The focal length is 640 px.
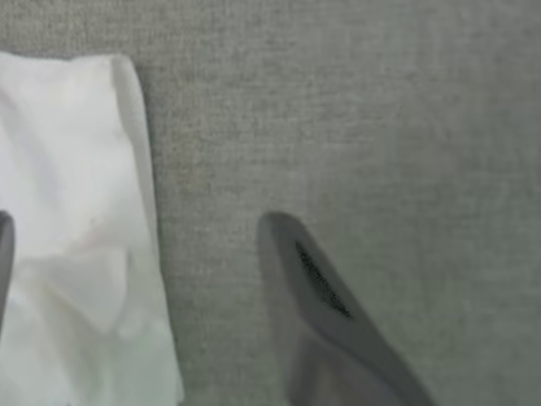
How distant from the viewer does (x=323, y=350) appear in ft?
0.28

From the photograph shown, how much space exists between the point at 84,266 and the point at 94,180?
2.0cm

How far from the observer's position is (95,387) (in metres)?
0.14

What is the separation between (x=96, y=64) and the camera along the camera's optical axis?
0.14 metres

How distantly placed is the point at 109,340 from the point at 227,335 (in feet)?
0.09

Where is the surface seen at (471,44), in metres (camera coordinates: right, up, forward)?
(0.043, 0.035, 0.151)

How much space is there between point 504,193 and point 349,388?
0.08m

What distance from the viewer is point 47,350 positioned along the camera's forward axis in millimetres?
139

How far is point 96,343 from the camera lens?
0.14 metres

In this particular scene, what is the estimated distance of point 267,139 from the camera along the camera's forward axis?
0.15 meters

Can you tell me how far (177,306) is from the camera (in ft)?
0.49

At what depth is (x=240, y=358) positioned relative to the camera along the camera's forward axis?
149 mm

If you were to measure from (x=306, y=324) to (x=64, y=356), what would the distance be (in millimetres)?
75

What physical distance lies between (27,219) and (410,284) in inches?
3.45

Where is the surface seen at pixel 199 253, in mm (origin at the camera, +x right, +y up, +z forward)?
(-17, -12, 149)

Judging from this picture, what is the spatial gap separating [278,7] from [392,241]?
0.06 m

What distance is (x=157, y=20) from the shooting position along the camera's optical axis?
0.488ft

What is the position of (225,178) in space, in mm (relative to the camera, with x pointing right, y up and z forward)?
(-11, 6, 149)
